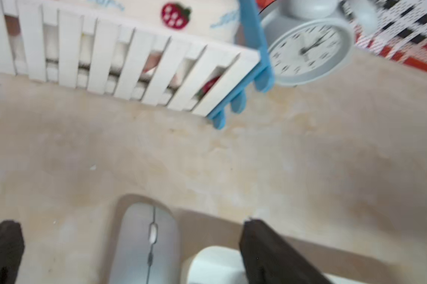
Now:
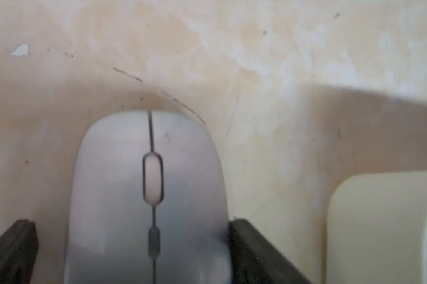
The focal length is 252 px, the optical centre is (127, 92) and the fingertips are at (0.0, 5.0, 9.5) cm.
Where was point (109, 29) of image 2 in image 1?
[132, 163]
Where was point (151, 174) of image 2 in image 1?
[152, 231]
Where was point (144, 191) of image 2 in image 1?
[146, 236]
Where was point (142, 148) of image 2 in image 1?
[149, 220]
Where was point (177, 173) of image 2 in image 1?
[159, 230]
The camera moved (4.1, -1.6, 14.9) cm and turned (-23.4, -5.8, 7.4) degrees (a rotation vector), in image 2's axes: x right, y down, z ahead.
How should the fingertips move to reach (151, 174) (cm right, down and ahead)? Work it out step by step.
Same point in image 1: (152, 231)
Lens distortion: small, but non-square pixels can throw off triangulation
Estimated depth ≈ 8.6 cm
Right of the camera ≈ 0.8 cm
Down from the camera ≈ 2.6 cm
From the fingertips = (right, down, depth) - fingertips = (0.8, 2.6, 8.6) - (0.0, 5.0, 9.5) = (0.8, -2.4, -0.9) cm
Would closing now pinch that exact spot? no
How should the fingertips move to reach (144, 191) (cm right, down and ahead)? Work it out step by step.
Same point in image 1: (146, 236)
Lens distortion: small, but non-square pixels can throw off triangulation
Estimated depth ≈ 8.3 cm
Right of the camera ≈ 0.5 cm
Down from the camera ≈ 3.1 cm
From the fingertips = (right, down, depth) - fingertips = (0.5, 3.1, 8.3) - (0.0, 5.0, 9.5) = (0.5, -1.9, -1.2) cm
Would closing now pinch that exact spot? no
